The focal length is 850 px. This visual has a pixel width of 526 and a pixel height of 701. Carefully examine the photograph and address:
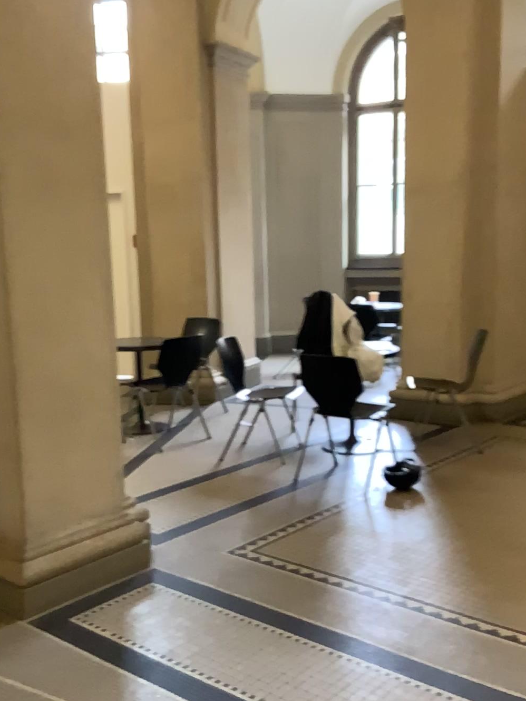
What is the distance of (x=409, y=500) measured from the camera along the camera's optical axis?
15.6 feet

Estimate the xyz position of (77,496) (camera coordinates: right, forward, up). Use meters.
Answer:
(-0.82, 3.72, -0.65)

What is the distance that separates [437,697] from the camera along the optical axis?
2755mm

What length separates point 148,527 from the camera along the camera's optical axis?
4.46 m

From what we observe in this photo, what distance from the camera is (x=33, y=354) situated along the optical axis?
11.5 ft

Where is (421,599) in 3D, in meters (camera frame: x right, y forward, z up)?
(0.66, 3.52, -1.04)

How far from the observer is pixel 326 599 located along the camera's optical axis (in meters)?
3.54

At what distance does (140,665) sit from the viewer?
119 inches

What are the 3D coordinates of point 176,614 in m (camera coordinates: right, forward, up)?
(-0.35, 3.43, -1.08)

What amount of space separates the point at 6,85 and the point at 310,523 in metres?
2.58

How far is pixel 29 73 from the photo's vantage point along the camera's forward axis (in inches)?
133

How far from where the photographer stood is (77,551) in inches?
144

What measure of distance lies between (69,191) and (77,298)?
450 mm

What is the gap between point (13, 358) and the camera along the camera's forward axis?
347cm
